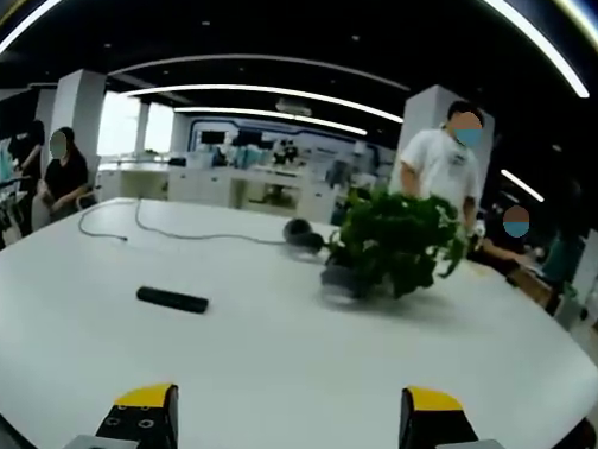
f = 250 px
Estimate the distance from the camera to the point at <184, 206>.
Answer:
About 1.123m
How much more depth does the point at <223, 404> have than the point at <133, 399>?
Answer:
About 0.168m
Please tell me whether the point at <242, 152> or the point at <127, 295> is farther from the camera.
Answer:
The point at <242, 152>
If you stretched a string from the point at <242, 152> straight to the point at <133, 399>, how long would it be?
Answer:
About 4.583m
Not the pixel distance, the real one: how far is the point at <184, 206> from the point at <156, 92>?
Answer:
About 4.627m
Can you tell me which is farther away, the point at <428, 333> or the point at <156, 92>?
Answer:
The point at <156, 92>
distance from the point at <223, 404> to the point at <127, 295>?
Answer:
About 0.306m
